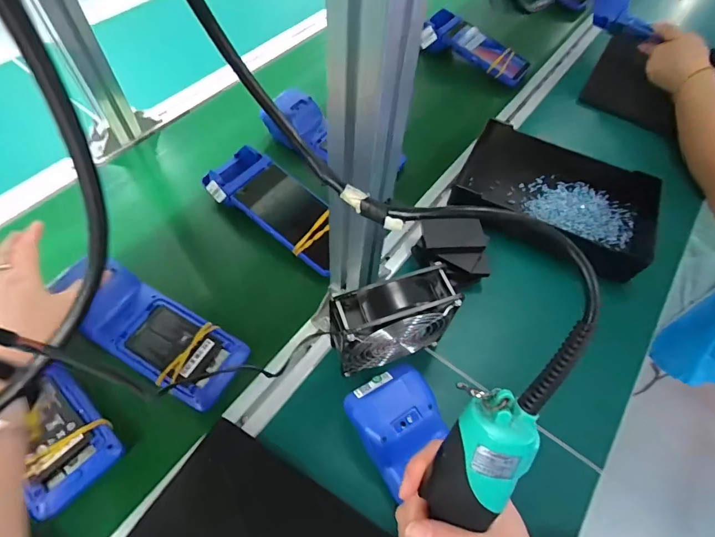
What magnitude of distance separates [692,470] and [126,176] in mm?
1678

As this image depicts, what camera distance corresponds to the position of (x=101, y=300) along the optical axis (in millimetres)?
449

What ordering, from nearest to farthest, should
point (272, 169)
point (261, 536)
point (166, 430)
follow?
1. point (261, 536)
2. point (166, 430)
3. point (272, 169)

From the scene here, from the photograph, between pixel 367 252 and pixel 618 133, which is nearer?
pixel 367 252

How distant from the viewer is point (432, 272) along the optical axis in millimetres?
394

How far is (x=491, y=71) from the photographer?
0.711 m

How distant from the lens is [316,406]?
428 mm

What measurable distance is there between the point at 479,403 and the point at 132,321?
38.9 centimetres

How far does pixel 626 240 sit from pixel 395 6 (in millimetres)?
498

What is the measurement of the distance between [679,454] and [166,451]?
1466mm

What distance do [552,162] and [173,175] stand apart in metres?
0.589

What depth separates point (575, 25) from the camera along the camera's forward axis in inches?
34.02

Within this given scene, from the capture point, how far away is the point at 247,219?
0.525 m

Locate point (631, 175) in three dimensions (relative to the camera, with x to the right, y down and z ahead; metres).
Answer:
(0.381, -0.129, 0.560)

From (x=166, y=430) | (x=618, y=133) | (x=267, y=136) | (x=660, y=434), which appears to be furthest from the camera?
(x=660, y=434)

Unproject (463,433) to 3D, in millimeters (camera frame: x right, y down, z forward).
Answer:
(59, 91, 224)

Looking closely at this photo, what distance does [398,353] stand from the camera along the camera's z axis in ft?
1.384

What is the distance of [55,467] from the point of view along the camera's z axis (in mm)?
367

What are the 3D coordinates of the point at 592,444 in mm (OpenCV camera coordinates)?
(248, 185, 426)

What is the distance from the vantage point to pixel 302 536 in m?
0.360

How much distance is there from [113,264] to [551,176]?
0.593 m

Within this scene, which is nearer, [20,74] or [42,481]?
[42,481]

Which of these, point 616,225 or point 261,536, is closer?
point 261,536
